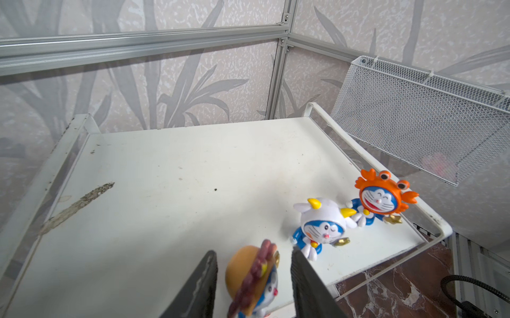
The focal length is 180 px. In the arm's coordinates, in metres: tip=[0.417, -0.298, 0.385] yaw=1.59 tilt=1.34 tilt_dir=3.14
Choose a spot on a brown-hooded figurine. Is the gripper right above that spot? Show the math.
Brown-hooded figurine: pixel (253, 277)
Where the gripper would land: (252, 261)
Gap right in the picture ≈ 0.000 m
Gap up in the picture ≈ -0.009 m
Picture right, in the arm's axes = (cos(yaw), sin(yaw)) = (cos(1.59), sin(1.59)) = (-0.019, 1.000)
Picture up, in the arm's axes = (-sin(yaw), cos(yaw)) = (-1.000, -0.019)
Move = gap right × picture right + gap up × picture up = 0.000 × (-0.019, 1.000) + (-0.009) × (-1.000, -0.019) = (0.009, 0.000) m
Goal = tip + move = (0.417, -0.298) + (0.009, 0.000) = (0.426, -0.298) m
Distance to move = √(0.009² + 0.000²) = 0.009 m
Lined up (within 0.02 m)? 0.009 < 0.02, so yes
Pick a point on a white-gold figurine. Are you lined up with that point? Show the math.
White-gold figurine: pixel (323, 225)
Where the gripper would land: (252, 261)
Gap right in the picture ≈ 0.045 m
Gap up in the picture ≈ 0.021 m
Picture right, in the arm's axes = (cos(yaw), sin(yaw)) = (cos(1.59), sin(1.59)) = (-0.019, 1.000)
Picture up, in the arm's axes = (-sin(yaw), cos(yaw)) = (-1.000, -0.019)
Move = gap right × picture right + gap up × picture up = 0.045 × (-0.019, 1.000) + 0.021 × (-1.000, -0.019) = (-0.022, 0.045) m
Goal = tip + move = (0.417, -0.298) + (-0.022, 0.045) = (0.395, -0.253) m
Distance to move = √((-0.022)² + 0.045²) = 0.050 m
Lined up (within 0.02 m)? 0.050 ≥ 0.02, so no
